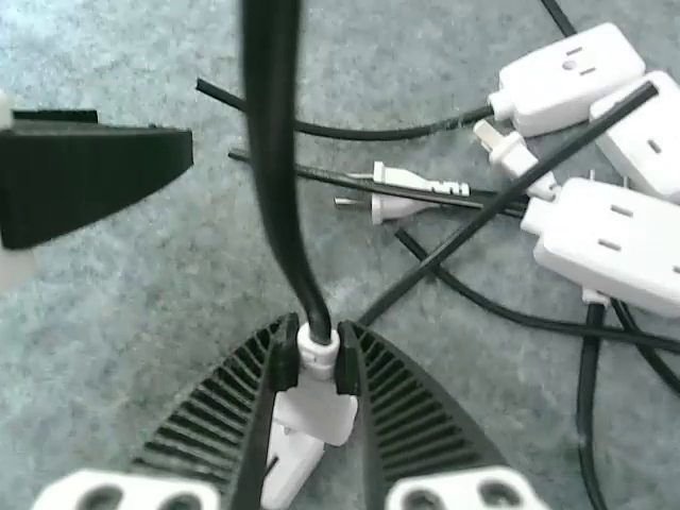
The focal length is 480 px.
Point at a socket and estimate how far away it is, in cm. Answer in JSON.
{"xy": [567, 75], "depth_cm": 19.3}
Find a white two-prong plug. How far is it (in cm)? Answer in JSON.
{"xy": [312, 405], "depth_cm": 12.7}
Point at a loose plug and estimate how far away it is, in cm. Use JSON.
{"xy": [409, 202], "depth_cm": 18.7}
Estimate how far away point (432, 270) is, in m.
0.182
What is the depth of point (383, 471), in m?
0.081
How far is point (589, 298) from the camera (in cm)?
17.0
